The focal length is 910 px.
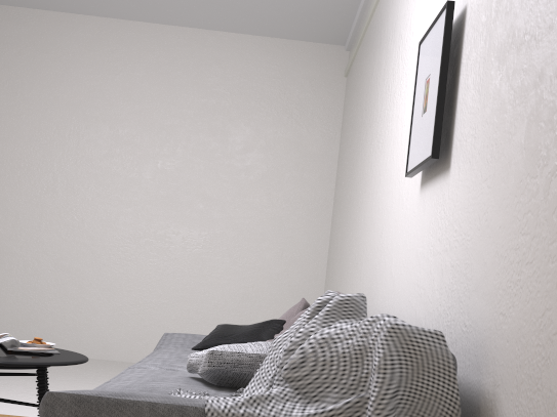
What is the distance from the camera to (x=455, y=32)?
3443 mm

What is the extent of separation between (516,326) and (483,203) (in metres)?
0.58

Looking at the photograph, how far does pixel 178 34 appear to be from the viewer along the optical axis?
879 cm

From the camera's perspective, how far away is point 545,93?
7.19 ft

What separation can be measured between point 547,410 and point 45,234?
23.8ft

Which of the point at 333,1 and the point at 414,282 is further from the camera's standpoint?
the point at 333,1

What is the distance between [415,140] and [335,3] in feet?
13.6

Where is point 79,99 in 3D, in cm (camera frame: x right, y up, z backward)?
(-187, 102, -871)

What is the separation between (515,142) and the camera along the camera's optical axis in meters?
2.41

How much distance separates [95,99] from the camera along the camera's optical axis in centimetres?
871

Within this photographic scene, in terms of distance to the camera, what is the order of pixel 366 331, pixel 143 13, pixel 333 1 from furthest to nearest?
pixel 143 13 → pixel 333 1 → pixel 366 331

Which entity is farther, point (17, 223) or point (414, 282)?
point (17, 223)

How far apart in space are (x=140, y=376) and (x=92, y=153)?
5648 millimetres

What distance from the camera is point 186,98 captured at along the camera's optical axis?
8732 mm

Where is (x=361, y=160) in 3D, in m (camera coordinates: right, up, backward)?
(0.59, 0.34, -6.45)

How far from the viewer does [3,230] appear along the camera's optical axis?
8591 millimetres

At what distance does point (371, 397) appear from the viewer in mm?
2304

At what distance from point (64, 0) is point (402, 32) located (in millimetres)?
4365

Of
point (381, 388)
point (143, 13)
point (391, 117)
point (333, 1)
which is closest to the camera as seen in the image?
point (381, 388)

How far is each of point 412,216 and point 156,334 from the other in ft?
16.6

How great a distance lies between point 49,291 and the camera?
8.55 meters

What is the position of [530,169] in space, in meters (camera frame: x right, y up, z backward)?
(0.62, 0.10, -2.23)

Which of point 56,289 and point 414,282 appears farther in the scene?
point 56,289
